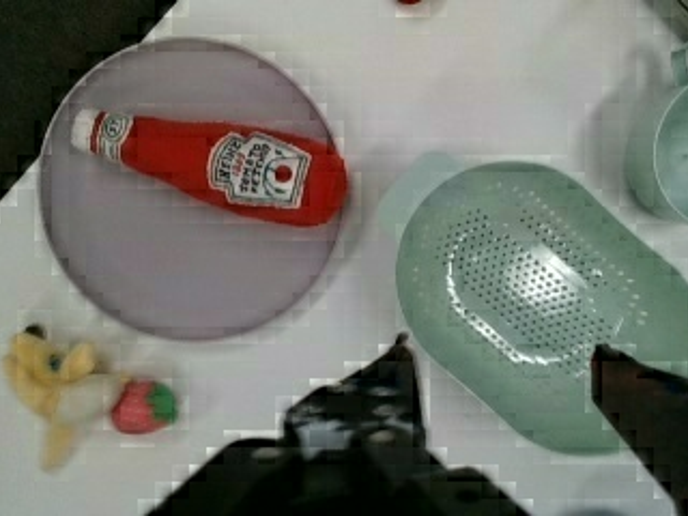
Who's closer to the camera, pixel <317, 456> or the strainer seen at <547, 295>?
Pixel <317, 456>
For the log: distance between pixel <667, 306> and the strainer seen at <547, 295>?
90mm
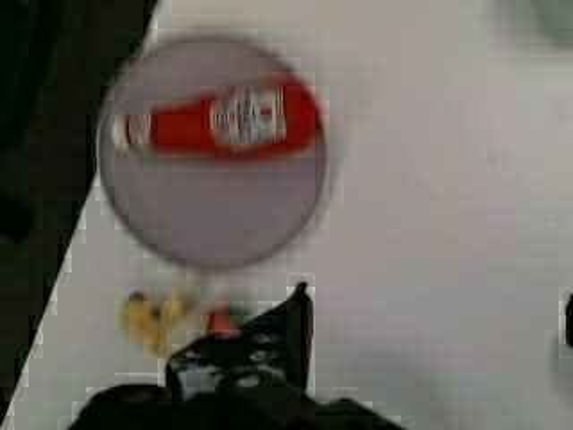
For the log: distance between pixel <206, 396> and pixel <133, 396>?
14mm
